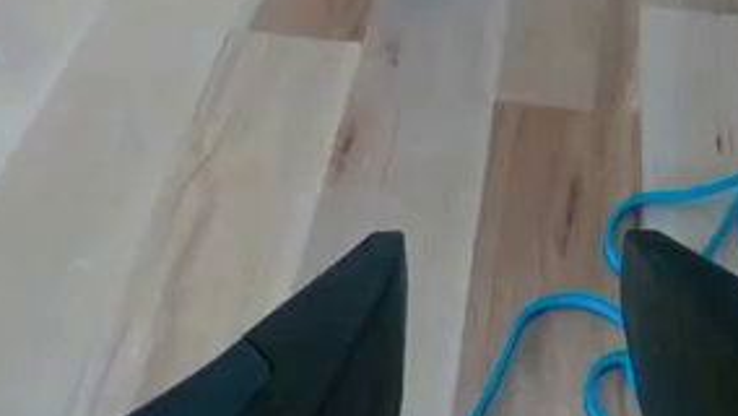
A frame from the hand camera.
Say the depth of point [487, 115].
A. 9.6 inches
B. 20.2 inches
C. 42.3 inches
A

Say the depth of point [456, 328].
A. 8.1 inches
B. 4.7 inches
A

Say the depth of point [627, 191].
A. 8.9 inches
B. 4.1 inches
A

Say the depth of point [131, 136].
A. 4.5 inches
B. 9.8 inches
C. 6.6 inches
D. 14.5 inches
B

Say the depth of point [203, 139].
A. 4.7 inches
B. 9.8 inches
B

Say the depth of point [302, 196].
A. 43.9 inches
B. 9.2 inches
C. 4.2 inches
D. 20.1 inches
B

